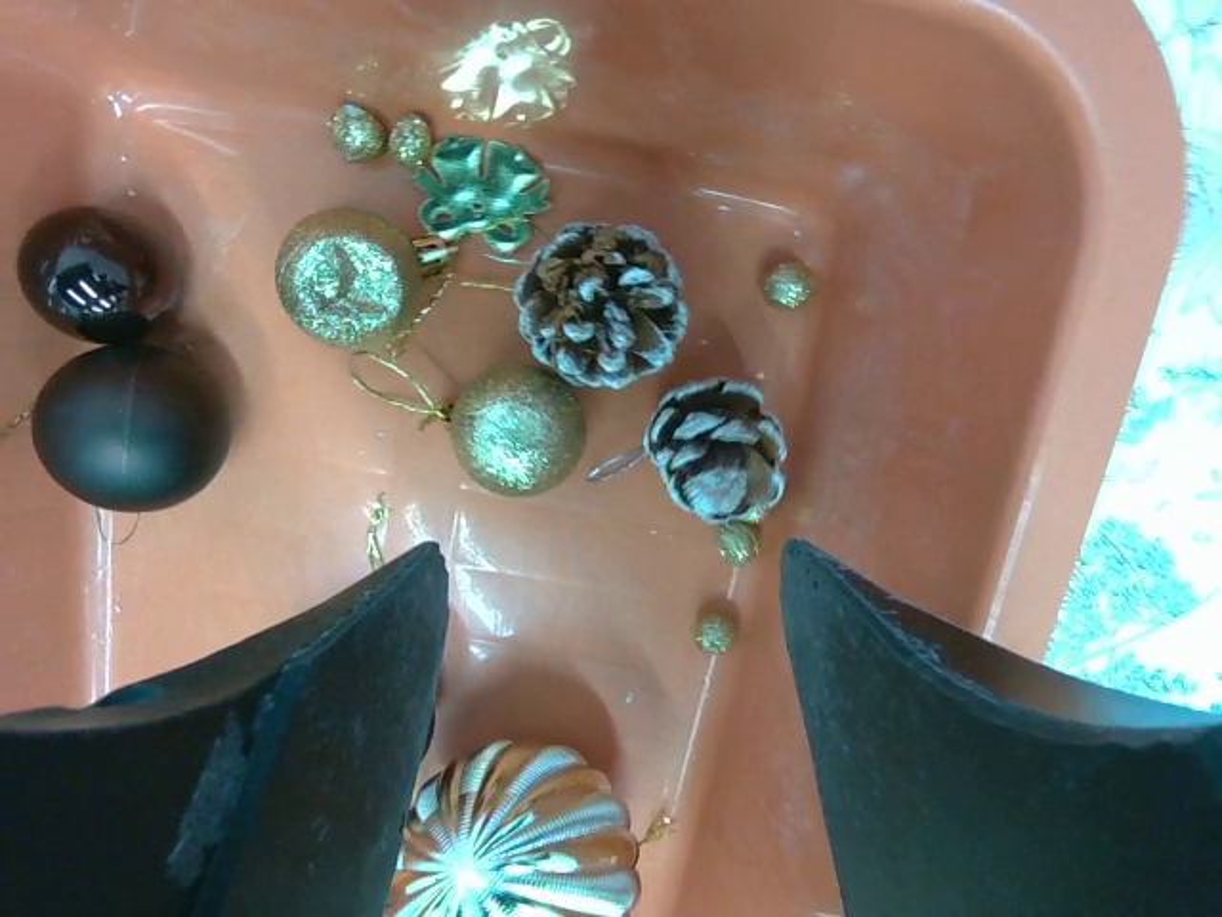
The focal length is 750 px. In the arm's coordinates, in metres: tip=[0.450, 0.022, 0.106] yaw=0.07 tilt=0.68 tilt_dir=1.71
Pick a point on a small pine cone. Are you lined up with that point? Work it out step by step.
Small pine cone: at (600, 291)
Spot straight below the gripper: (629, 470)
Error right in the image ~ -0.006 m
Error up in the image ~ 0.055 m
Image right, in the arm's axes = (cos(yaw), sin(yaw)) = (cos(0.07), sin(0.07)) = (0.998, 0.070)
Image up, in the arm's axes = (-sin(yaw), cos(yaw)) = (-0.070, 0.998)
Move = error right * image right + error up * image up = -0.006 * (0.998, 0.070) + 0.055 * (-0.070, 0.998) = (-0.010, 0.054) m
New position = tip + move = (0.450, 0.022) + (-0.010, 0.054) = (0.440, 0.076) m
Distance to move = sqrt((-0.010)**2 + 0.054**2) = 0.055 m
Lined up (within 0.02 m)? 0.055 >= 0.02, so no
